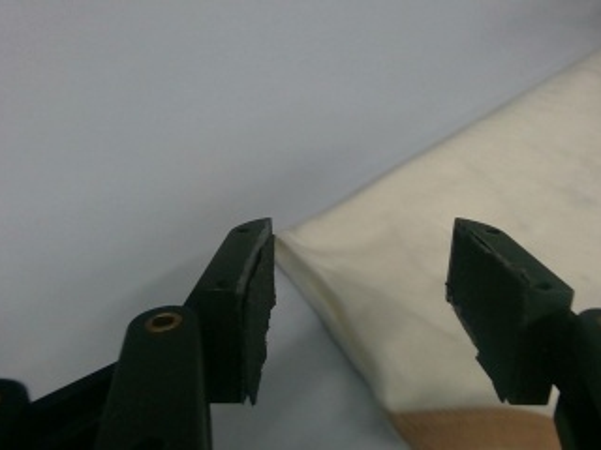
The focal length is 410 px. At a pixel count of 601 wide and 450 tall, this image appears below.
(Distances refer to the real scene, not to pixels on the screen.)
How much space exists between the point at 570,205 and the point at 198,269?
156 mm

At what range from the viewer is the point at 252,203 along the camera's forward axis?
6.28 inches

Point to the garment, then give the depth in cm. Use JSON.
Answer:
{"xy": [588, 188], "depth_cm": 17.4}

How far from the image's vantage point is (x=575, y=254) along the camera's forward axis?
0.515ft

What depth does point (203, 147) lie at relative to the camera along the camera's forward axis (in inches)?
6.74

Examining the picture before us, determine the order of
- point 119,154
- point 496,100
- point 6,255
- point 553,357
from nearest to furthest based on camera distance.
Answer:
1. point 553,357
2. point 6,255
3. point 119,154
4. point 496,100

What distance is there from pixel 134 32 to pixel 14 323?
14.3 cm

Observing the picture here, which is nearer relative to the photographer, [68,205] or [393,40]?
[68,205]

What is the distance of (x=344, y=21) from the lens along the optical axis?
220 millimetres

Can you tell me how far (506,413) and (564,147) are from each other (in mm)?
137

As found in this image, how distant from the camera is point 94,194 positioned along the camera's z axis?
157 mm

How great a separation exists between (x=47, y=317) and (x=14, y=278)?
1.9 centimetres

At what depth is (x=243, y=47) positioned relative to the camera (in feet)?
0.666

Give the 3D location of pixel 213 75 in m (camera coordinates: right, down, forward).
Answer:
(-0.040, -0.069, 0.192)

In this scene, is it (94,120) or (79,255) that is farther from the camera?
(94,120)

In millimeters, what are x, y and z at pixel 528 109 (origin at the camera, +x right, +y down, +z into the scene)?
(114, -58, 196)

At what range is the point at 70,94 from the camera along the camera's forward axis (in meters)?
0.180

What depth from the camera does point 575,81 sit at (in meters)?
0.210
